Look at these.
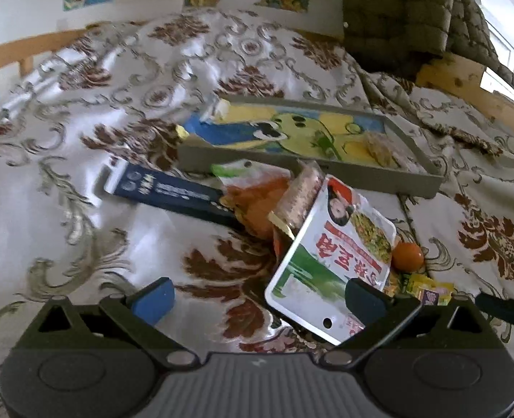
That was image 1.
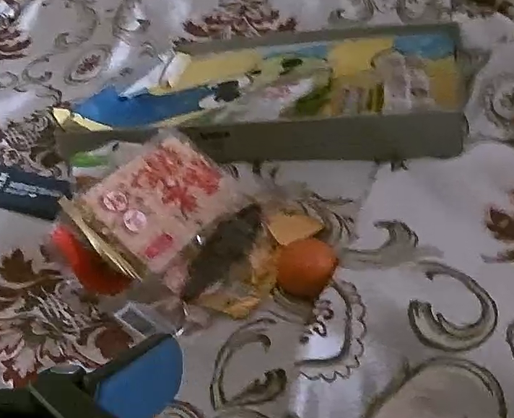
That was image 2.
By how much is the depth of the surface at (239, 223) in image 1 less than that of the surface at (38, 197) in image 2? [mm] 153 mm.
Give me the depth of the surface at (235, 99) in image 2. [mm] Around 537 mm.
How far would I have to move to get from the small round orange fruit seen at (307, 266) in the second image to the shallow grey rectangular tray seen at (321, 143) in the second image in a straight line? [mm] Around 125 mm.
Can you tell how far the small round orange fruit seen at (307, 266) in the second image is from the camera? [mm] Around 291 mm.
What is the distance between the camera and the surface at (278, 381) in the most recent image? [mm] Around 238 mm.
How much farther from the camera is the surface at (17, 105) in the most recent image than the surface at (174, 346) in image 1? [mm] 516 mm.
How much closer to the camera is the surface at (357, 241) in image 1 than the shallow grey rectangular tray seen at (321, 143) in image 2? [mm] 173 mm.
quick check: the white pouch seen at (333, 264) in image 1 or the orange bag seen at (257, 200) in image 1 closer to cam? The white pouch.
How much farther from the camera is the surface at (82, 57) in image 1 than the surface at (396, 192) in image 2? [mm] 171 mm.
